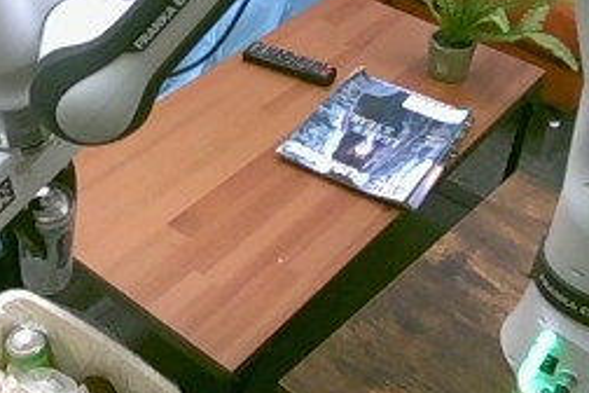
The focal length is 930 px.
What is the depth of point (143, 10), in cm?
71.9
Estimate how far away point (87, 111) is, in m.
0.745
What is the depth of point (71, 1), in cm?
80.8
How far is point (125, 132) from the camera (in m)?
0.769
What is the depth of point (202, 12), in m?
0.726
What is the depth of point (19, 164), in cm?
90.5
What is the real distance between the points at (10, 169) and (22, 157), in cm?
1.8
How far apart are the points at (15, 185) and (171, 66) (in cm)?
24.7
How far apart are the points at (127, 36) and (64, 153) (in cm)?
26.8
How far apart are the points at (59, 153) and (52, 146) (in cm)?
1.7
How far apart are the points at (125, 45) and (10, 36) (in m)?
0.129
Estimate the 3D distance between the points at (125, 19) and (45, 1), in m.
0.114
